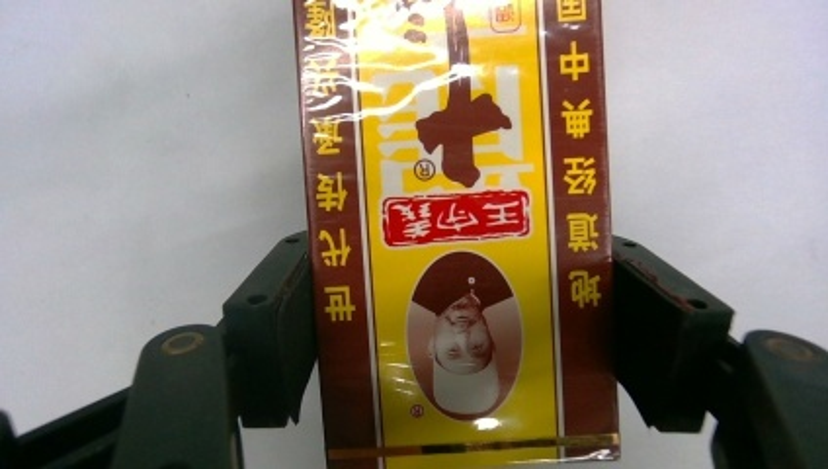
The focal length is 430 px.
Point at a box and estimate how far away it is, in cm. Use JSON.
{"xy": [455, 112], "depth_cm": 7.4}
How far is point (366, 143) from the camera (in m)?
0.075
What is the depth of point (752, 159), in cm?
13.8
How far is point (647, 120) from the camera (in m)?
0.139
